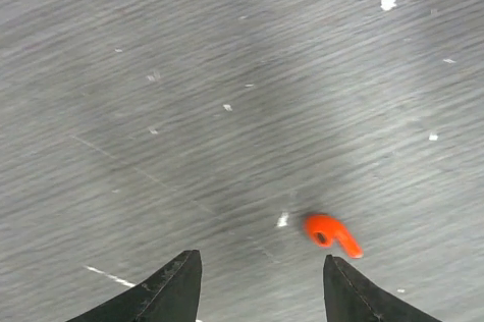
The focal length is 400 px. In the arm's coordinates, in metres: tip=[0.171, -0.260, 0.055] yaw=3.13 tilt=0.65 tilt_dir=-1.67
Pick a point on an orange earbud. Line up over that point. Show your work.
Orange earbud: pixel (330, 232)
Spot straight below the gripper: (254, 231)
Error right in the image ≈ 0.036 m
Error up in the image ≈ -0.001 m
Image right, in the arm's axes = (cos(yaw), sin(yaw)) = (cos(3.13), sin(3.13)) = (-1.000, 0.012)
Image up, in the arm's axes = (-sin(yaw), cos(yaw)) = (-0.012, -1.000)
Move = error right × image right + error up × image up = 0.036 × (-1.000, 0.012) + (-0.001) × (-0.012, -1.000) = (-0.036, 0.001) m
Target = tip + move = (0.171, -0.260) + (-0.036, 0.001) = (0.135, -0.259) m
Distance to move = √((-0.036)² + 0.001²) = 0.036 m
Lined up before moving (within 0.02 m)? 0.036 ≥ 0.02, so no
